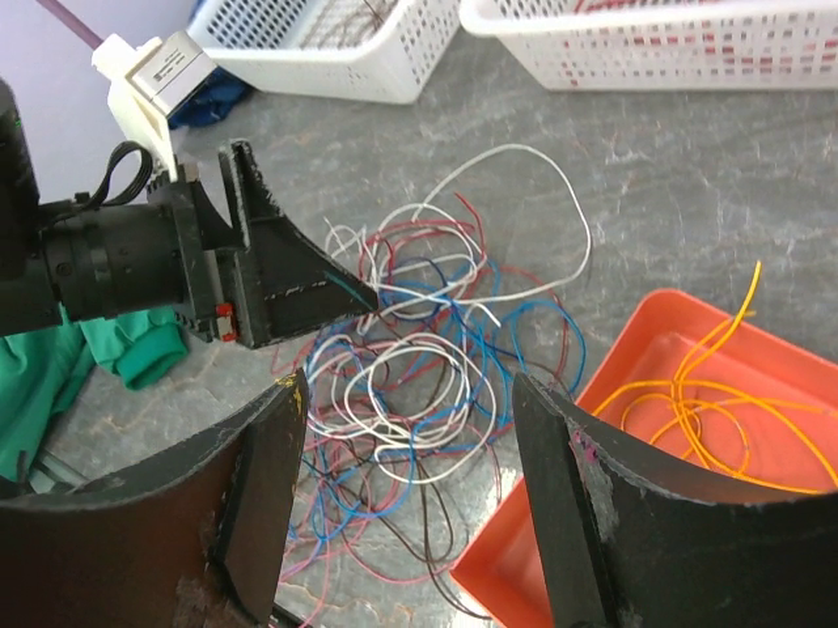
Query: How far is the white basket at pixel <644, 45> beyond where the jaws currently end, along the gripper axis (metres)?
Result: Approximately 0.278 m.
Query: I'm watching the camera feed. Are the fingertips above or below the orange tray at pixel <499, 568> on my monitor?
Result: In the shot, the fingertips are above the orange tray at pixel <499, 568>.
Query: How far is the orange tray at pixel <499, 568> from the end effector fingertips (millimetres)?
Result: Looks like 223 mm.
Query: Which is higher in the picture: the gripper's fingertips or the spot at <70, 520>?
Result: The gripper's fingertips are higher in the picture.
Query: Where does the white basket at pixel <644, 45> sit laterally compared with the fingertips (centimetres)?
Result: I'd say 15.8 cm right.
